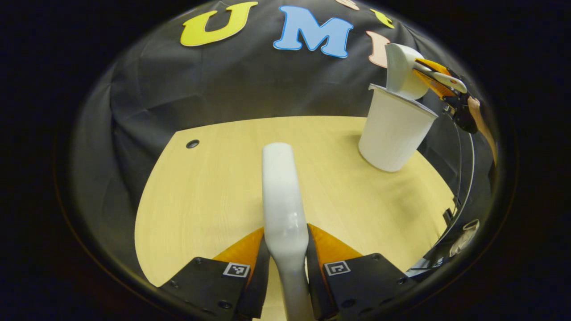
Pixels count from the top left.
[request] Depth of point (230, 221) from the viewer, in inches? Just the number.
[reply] 10.3
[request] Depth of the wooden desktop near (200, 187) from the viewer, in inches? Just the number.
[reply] 12.7
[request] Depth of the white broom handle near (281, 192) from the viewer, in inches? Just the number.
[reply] 5.0
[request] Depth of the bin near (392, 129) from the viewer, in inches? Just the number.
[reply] 12.2
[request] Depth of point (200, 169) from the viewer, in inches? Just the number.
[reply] 14.7
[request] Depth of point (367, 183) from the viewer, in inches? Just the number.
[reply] 14.4
